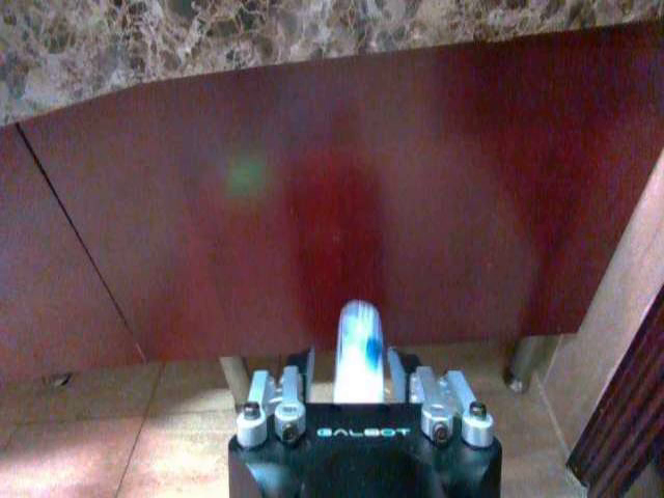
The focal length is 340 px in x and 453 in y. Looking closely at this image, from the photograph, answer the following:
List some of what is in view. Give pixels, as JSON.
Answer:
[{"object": "white mini tube", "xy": [358, 348]}]

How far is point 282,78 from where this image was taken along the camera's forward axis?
34.7 cm

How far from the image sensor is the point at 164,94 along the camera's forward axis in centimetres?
35.5

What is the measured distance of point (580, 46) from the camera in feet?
1.097

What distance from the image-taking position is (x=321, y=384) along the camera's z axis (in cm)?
77.4

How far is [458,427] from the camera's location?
0.123 m

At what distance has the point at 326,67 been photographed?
1.121 ft
